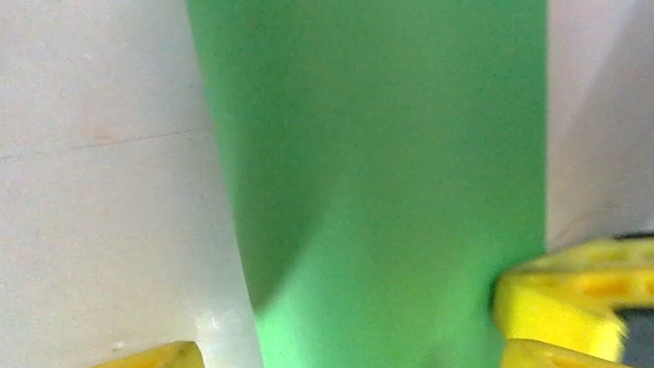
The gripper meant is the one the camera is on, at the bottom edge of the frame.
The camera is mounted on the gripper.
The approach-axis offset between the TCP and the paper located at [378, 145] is 3 centimetres.
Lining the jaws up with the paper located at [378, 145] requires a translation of 1 centimetre to the right and 4 centimetres up.
